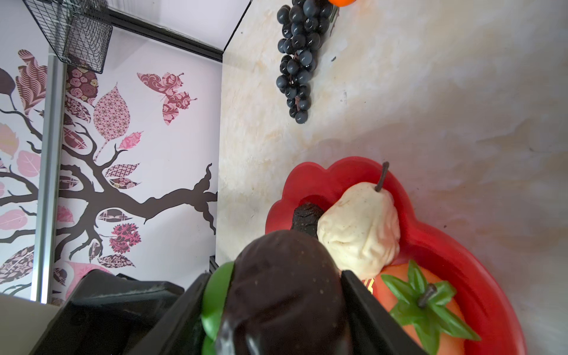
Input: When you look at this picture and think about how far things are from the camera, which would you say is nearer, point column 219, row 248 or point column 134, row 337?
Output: point column 134, row 337
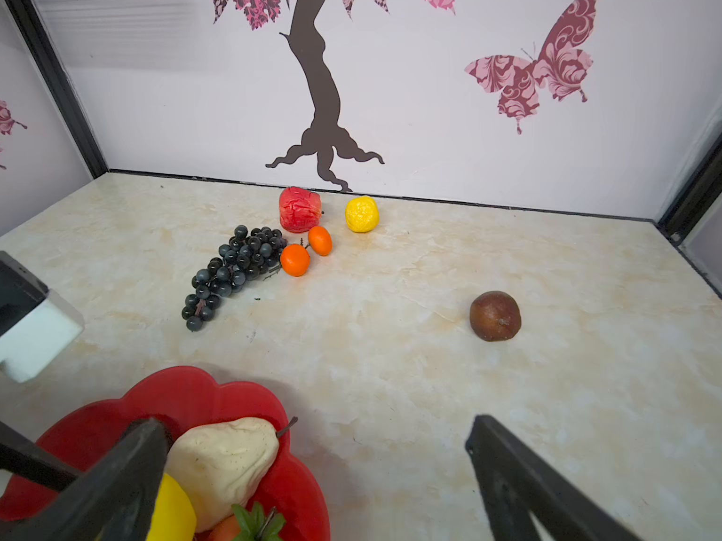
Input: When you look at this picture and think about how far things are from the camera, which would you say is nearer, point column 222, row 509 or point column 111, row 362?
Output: point column 222, row 509
